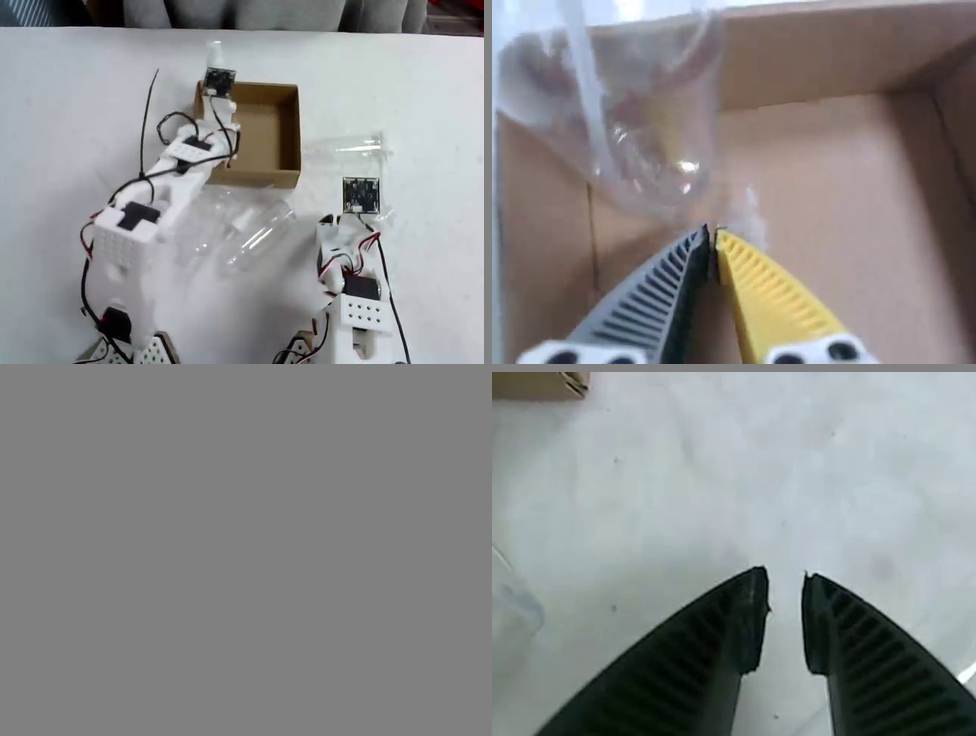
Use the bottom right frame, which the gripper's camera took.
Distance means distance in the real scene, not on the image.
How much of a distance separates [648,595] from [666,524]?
21 millimetres

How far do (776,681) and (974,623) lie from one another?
0.200ft

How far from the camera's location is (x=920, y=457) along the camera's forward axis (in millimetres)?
198

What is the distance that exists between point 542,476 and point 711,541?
5.3cm

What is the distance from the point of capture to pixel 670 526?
0.192 m

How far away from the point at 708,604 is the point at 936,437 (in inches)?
4.34

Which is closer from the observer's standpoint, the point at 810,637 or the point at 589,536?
the point at 810,637

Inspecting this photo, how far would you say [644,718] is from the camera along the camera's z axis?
0.316 ft

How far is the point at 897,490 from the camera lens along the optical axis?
195mm

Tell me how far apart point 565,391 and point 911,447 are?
0.107 metres

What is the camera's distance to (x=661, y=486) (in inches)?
7.72

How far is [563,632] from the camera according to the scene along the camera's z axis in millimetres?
184

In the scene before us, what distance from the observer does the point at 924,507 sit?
0.193m

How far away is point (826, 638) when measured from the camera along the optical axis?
12.4cm

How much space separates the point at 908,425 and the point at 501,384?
122mm

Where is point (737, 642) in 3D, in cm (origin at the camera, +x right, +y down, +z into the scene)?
(0.1, 1.7, 12.2)

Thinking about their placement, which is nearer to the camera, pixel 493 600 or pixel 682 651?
pixel 682 651

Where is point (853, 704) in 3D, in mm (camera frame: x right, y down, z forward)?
(19, 24, 100)

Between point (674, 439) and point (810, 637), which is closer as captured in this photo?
point (810, 637)

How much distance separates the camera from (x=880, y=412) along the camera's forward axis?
0.664 feet

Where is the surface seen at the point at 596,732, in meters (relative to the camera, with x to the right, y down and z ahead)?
(-0.019, 0.024, 0.092)
